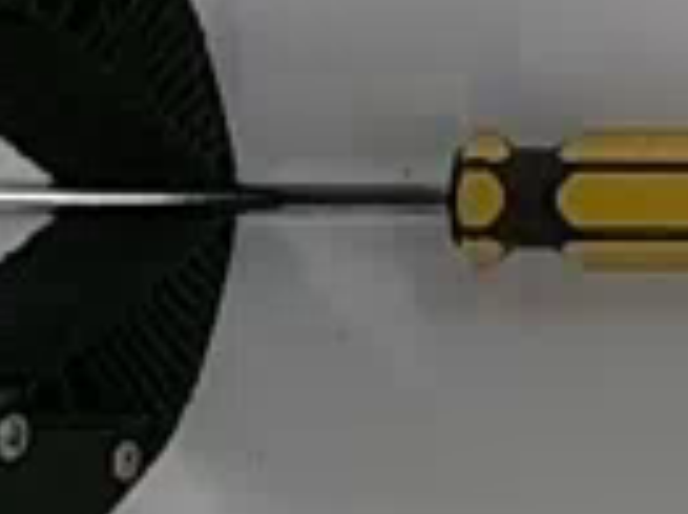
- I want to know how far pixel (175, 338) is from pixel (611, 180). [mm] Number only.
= 64
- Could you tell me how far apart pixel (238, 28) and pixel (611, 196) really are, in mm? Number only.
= 67
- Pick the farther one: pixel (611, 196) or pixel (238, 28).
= pixel (238, 28)
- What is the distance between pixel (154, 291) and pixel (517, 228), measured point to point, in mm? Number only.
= 49
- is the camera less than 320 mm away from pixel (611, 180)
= yes
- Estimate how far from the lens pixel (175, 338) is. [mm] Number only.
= 167
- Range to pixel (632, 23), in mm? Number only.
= 170
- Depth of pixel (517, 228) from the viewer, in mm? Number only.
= 159
